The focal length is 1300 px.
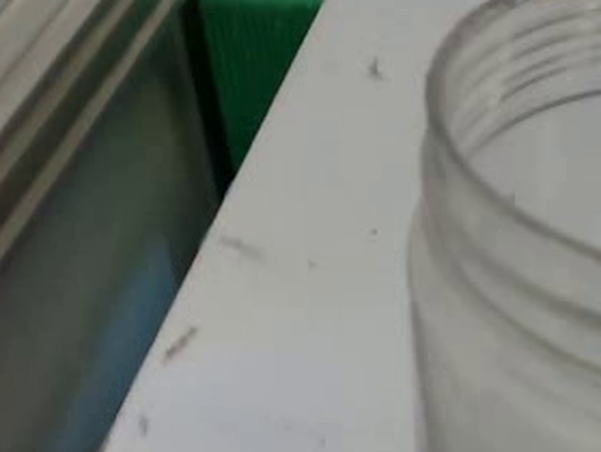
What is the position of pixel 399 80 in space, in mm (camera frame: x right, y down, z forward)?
(43, -63, 570)

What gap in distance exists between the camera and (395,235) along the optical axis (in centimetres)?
48.9

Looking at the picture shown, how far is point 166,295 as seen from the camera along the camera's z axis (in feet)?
3.304

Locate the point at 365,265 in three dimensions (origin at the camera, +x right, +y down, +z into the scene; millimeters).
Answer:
(24, 15, 477)

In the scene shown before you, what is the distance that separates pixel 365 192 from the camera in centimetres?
51.1

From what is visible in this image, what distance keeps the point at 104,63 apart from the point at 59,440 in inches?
10.99

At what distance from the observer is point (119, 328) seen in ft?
3.051

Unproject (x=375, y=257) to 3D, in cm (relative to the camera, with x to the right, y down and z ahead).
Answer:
(2.8, 1.1, 48.1)

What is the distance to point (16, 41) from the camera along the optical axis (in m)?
0.662

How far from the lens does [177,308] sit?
0.472 metres

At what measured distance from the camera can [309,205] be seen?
51.0 cm

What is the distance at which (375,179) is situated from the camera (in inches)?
20.37

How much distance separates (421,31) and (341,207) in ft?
0.432

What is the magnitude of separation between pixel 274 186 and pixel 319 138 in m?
0.034

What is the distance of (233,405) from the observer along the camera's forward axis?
0.431 m
